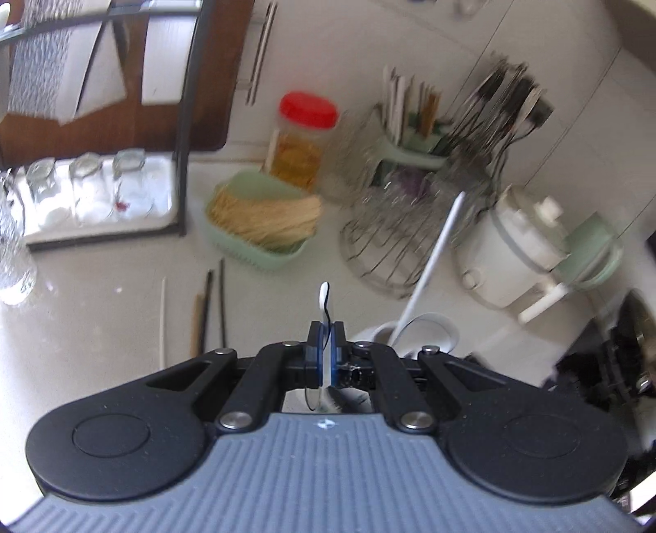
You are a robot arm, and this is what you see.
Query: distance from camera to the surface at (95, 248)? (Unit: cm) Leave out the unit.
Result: 32.9
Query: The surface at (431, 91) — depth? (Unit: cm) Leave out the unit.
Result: 44.9
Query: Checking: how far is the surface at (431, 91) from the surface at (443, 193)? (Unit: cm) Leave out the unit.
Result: 18.0
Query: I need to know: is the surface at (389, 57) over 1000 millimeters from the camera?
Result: No
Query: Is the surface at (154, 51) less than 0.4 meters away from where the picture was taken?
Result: Yes
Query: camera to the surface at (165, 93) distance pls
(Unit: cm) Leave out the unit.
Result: 24.7
